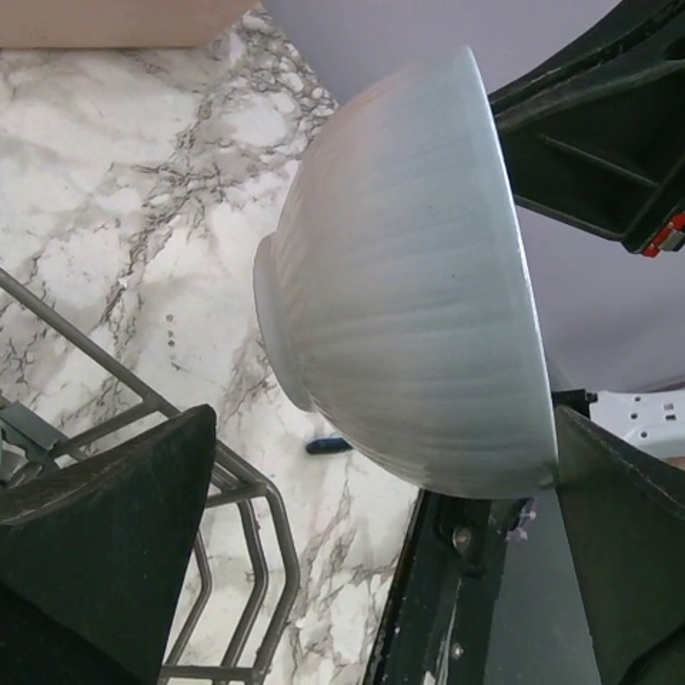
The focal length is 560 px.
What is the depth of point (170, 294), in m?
0.396
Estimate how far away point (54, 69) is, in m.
0.382
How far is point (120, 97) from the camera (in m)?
0.416
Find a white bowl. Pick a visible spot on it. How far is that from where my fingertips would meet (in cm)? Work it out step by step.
Where the fingertips would meet: at (380, 420), depth ≈ 14.9 cm
White bowl: at (396, 300), depth ≈ 11.5 cm
Forward = object depth - fingertip depth = 11.5 - 14.9 = -3.4 cm
Right of the fingertips ≈ 0.5 cm
Down from the fingertips ≈ -2.9 cm
Total distance = sqrt(forward^2 + right^2 + down^2) = sqrt((-3.4)^2 + 0.5^2 + (-2.9)^2) = 4.5 cm
